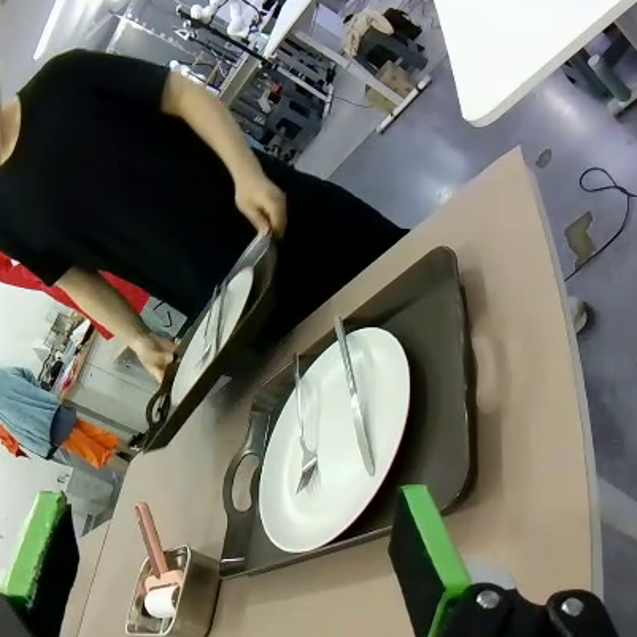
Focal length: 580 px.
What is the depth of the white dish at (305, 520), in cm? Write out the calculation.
Actual span: about 25.3 cm
Edge pixels: (288, 550), (382, 329)
Span in pixels = sqrt((382 - 288)^2 + (550 - 329)^2) = 240 px
Depth = focal length * actual span / span in pixels = 580 * 25.3 / 240 = 61.1 cm
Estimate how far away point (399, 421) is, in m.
0.515
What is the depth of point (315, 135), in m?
4.531
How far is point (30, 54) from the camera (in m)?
3.754
